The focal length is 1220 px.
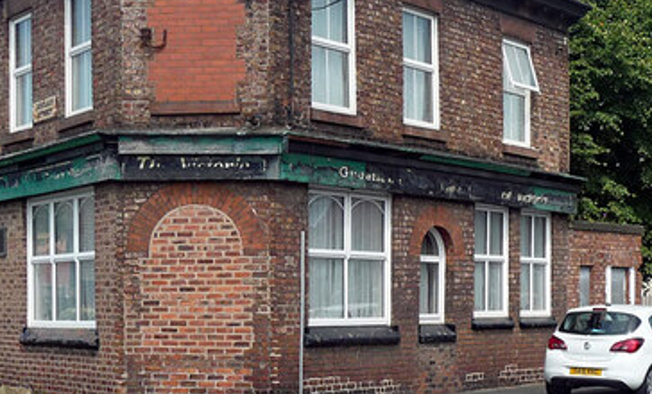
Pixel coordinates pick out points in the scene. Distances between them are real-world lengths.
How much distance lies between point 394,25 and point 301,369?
19.0ft

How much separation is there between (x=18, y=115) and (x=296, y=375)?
687cm

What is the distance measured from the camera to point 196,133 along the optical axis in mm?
16833

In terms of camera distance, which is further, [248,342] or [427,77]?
[427,77]

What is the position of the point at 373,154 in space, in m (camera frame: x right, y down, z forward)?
(0.72, -0.64, 18.37)

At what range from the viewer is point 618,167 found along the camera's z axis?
2804 centimetres

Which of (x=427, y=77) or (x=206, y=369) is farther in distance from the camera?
(x=427, y=77)

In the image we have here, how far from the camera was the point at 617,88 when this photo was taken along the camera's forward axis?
26787 millimetres

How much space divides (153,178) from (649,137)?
46.2 ft

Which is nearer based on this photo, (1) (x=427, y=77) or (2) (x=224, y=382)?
(2) (x=224, y=382)

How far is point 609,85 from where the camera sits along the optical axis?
26.9 m

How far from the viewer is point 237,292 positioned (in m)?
16.9

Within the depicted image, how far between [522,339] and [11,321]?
885 centimetres

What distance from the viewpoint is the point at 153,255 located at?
17.0 metres

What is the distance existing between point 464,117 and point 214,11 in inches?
215

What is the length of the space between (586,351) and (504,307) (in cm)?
381

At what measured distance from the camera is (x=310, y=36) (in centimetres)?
1778

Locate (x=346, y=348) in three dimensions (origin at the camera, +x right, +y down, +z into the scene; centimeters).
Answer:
(31, 223, 1801)

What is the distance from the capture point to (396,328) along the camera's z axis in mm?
19017

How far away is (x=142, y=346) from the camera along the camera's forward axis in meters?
17.0

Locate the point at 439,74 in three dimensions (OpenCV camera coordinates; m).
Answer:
(1.90, -2.05, 20.27)
